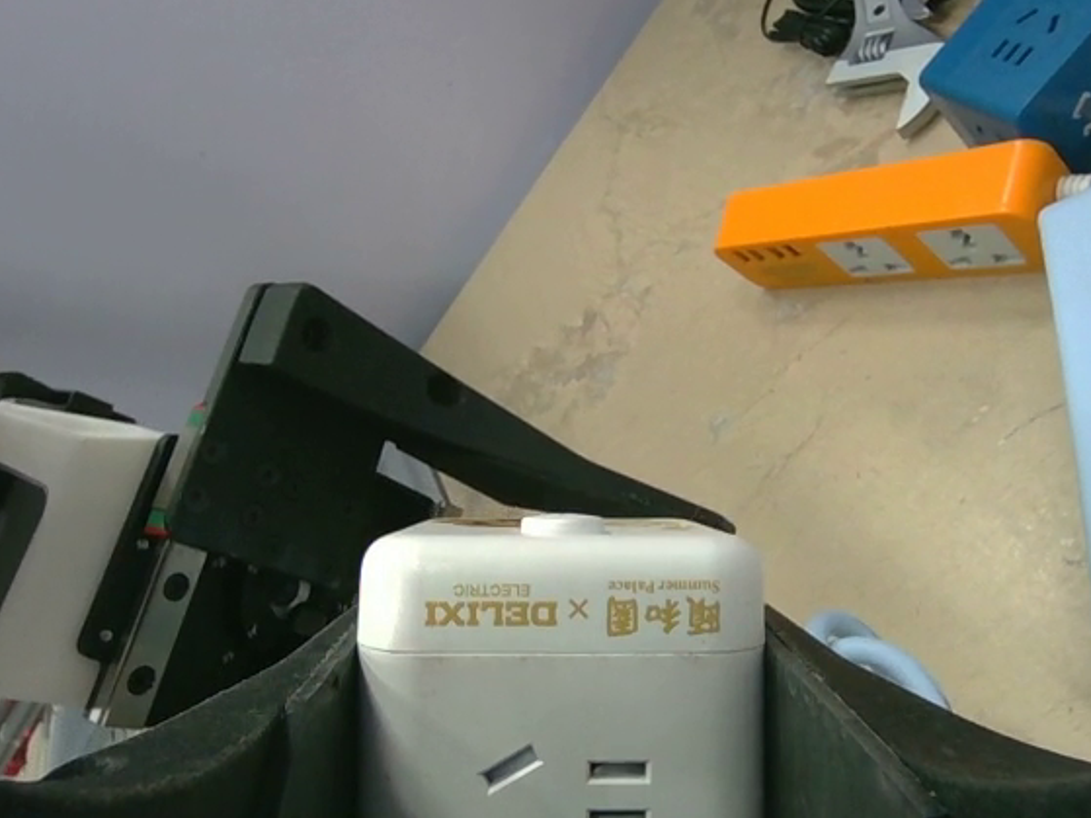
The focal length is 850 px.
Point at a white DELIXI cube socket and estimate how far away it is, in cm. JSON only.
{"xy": [559, 631], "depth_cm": 9.9}
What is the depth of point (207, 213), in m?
0.638
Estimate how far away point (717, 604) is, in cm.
10.0
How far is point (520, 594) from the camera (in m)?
0.099
